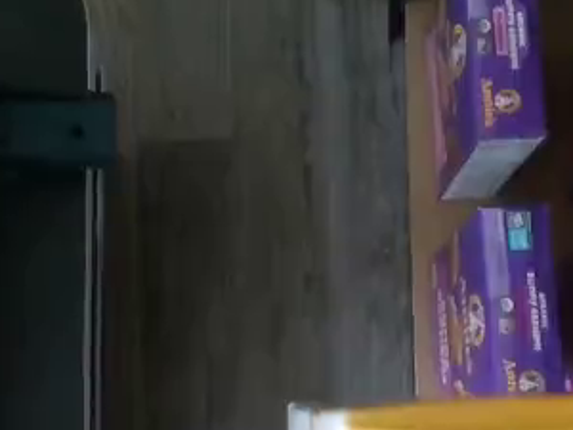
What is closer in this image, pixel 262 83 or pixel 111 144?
pixel 111 144

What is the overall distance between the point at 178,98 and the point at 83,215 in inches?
14.59

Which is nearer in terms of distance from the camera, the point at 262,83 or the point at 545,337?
the point at 545,337

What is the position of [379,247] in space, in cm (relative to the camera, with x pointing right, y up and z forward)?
(8.2, -2.9, 102.1)

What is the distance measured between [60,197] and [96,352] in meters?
0.102

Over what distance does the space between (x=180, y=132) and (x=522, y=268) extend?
40.2 centimetres

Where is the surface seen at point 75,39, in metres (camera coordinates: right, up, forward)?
(-0.128, 0.106, 0.704)

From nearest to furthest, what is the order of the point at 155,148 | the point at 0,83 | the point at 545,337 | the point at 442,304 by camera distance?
the point at 0,83
the point at 545,337
the point at 442,304
the point at 155,148

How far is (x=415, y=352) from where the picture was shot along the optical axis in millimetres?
945

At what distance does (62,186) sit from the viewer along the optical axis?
690mm

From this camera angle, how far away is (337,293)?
1010 mm

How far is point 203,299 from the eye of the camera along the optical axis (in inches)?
39.54

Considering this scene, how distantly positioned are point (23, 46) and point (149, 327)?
1.177 ft

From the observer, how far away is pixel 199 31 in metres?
1.058

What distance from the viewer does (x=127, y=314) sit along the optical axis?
99.9 cm

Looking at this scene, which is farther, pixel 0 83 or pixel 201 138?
pixel 201 138

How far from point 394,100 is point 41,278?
0.466 m

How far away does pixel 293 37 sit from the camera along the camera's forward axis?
3.475 feet

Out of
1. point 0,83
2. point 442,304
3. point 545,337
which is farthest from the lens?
point 442,304

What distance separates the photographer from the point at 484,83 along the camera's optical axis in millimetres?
759

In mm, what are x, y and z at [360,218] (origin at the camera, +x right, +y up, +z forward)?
(65, -3, 1026)

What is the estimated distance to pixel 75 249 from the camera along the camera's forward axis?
2.244 ft

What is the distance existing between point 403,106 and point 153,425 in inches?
14.23
